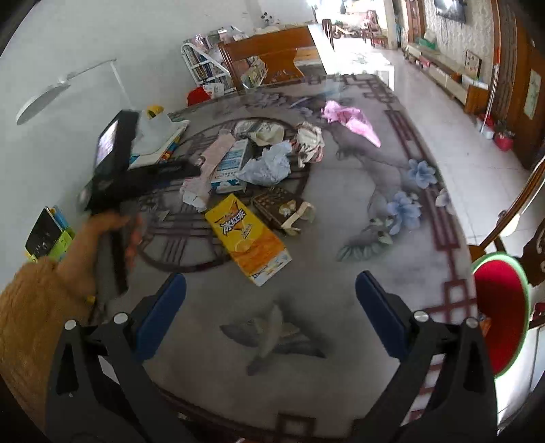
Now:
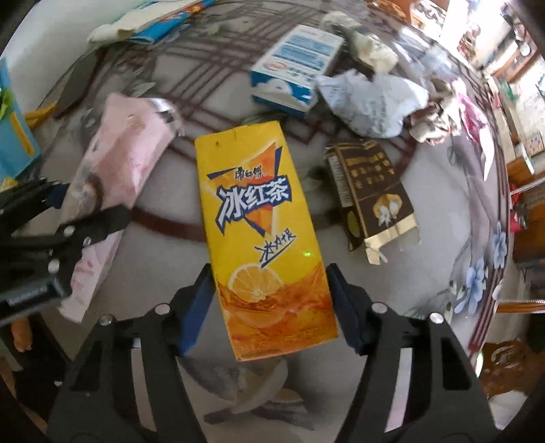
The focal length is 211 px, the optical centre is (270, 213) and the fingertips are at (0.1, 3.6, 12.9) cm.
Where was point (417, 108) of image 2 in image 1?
[287, 153]
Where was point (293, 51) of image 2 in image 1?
[225, 163]
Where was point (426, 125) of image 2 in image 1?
[300, 157]
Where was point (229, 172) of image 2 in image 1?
[221, 218]
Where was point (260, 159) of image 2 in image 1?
[231, 209]
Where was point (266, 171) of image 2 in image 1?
[234, 211]
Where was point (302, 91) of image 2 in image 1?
[234, 181]
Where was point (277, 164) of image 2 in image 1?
[237, 206]
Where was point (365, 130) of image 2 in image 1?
[269, 182]
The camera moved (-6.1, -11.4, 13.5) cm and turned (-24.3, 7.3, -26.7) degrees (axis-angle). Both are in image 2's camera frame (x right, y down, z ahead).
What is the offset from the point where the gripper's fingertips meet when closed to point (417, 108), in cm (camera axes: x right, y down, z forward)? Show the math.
Match in image 1: (287, 153)
Lens distortion: too large to triangulate
Estimated depth ≈ 12.1 cm
Right of the camera ≈ 11.7 cm
Down from the camera ≈ -8.4 cm
From the fingertips = (right, down, depth) - fingertips = (11.7, -8.4, 12.1) - (0.1, 3.6, 12.9) = (11.6, -12.0, -0.8) cm
Would closing now pinch that exact spot? no
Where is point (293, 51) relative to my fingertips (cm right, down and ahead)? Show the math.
Match in image 1: (225, 163)
Lens distortion: too large to triangulate
Estimated depth ≈ 13.8 cm
Right of the camera ≈ 1.9 cm
Down from the camera ≈ -13.8 cm
From the fingertips = (right, down, depth) - fingertips = (1.9, -13.8, 13.8) - (0.1, 3.6, 12.9) = (1.8, -17.4, 0.9) cm
Would closing now pinch that exact spot? no
